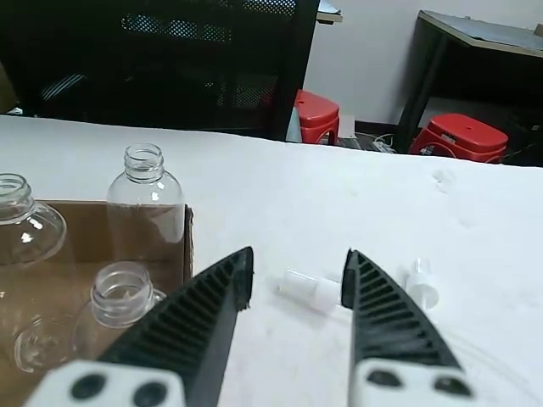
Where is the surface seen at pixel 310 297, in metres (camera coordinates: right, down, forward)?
(0.026, 0.076, 0.310)

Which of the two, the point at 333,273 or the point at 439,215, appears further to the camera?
the point at 439,215

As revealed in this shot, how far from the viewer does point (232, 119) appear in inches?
27.22

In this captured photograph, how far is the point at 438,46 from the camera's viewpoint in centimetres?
182.1

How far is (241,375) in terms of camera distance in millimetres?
250

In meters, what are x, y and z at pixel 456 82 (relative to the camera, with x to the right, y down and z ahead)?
(0.909, -0.621, 1.970)

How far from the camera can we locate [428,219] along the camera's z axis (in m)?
0.442

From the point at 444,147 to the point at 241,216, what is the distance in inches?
56.05

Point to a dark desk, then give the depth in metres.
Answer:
(475,35), 1.551 metres

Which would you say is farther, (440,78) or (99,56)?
(440,78)

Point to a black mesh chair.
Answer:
(170,51)

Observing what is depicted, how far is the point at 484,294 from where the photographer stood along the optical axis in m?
0.358

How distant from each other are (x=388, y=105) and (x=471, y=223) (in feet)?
6.115

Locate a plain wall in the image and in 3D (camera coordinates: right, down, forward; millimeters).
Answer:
(365, 59), at (455, -758, 2019)

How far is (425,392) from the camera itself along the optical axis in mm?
73

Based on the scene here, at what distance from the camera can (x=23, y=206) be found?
7.29 inches

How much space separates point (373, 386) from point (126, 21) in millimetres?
620

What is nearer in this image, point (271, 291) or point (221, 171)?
point (271, 291)

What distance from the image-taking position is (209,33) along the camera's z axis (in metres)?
0.581

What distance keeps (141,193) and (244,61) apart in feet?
1.467
